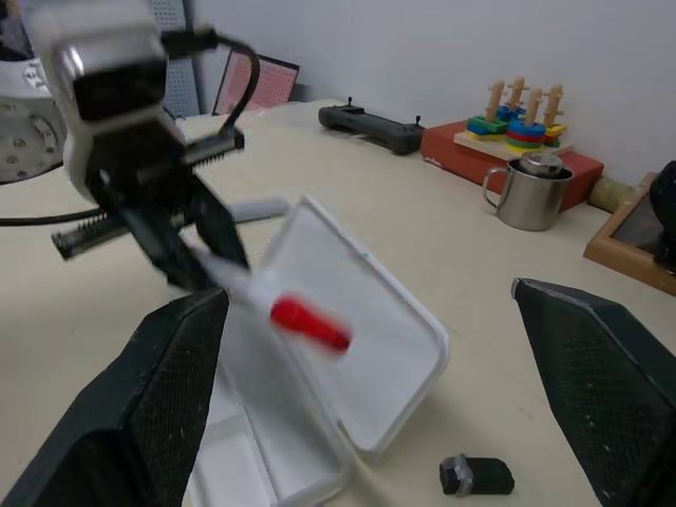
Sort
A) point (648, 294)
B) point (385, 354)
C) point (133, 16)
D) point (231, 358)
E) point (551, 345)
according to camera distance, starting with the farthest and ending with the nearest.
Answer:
point (648, 294)
point (231, 358)
point (385, 354)
point (133, 16)
point (551, 345)

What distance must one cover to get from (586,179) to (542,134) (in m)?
0.09

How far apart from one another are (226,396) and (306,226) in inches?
5.55

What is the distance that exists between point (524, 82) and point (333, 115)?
339 millimetres

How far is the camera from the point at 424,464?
0.25 metres

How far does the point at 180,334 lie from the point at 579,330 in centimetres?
7.3

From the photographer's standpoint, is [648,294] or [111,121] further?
[648,294]

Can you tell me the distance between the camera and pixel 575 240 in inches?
19.68

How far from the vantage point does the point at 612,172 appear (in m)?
0.58

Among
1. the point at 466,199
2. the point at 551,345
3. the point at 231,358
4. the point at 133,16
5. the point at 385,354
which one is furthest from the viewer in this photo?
the point at 466,199

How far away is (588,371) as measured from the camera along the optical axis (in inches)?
2.89

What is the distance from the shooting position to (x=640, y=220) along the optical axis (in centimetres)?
47.3

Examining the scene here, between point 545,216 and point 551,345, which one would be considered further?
point 545,216

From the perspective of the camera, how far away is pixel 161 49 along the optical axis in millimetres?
171

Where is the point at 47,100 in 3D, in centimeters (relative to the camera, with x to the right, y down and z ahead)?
(-16.1, -8.7, 23.4)

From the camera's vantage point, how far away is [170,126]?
0.21m

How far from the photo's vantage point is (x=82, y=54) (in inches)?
6.12

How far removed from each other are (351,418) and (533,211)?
1.216 feet

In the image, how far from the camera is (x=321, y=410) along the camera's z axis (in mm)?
270

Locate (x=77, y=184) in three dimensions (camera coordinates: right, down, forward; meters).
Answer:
(-0.134, -0.037, 0.218)

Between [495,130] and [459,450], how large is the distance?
18.48 inches

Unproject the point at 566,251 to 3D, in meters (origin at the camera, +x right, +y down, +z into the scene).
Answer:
(0.269, -0.003, 0.475)

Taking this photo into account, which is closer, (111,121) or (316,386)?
(111,121)
